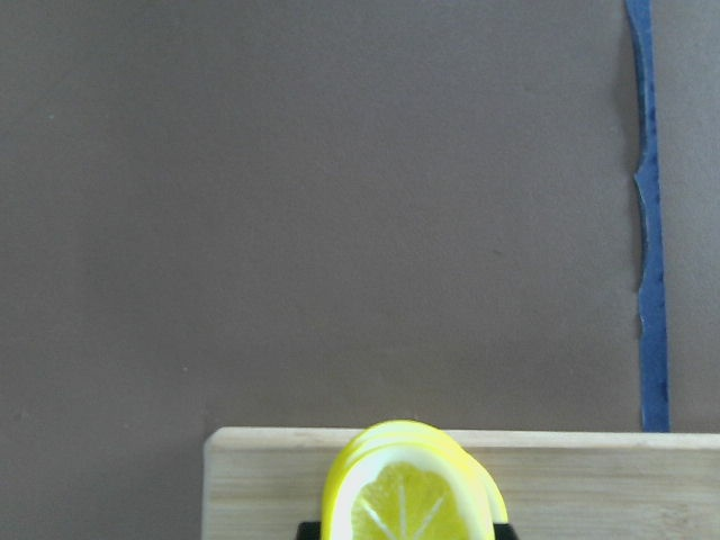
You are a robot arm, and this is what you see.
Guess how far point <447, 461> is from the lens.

13.3cm

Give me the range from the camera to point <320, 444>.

17.8cm

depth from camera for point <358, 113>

19.6cm

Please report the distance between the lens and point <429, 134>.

19.5cm

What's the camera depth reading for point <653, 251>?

19.3cm

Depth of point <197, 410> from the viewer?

19.0cm

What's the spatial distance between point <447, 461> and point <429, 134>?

11.8cm

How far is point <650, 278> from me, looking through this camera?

19.2cm

